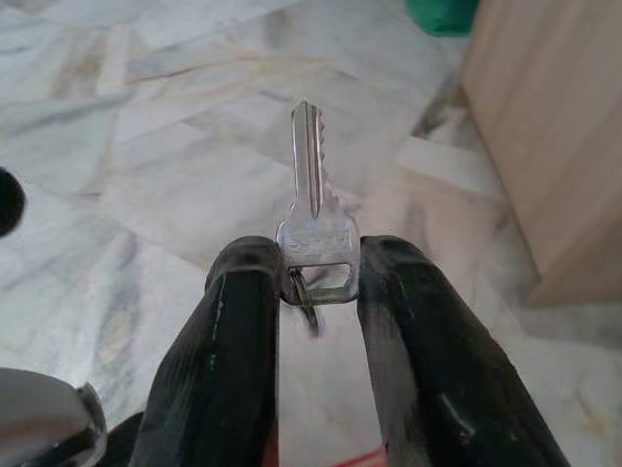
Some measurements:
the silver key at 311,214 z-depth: 0.106 meters
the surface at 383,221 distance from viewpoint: 0.956 meters
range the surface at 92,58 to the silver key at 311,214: 1.432 meters
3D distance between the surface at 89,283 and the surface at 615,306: 1.057 meters
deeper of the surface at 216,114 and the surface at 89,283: The surface at 216,114
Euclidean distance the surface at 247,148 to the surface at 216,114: 0.148 meters
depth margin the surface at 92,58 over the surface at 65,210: 0.282 meters
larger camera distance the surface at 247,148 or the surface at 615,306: The surface at 247,148
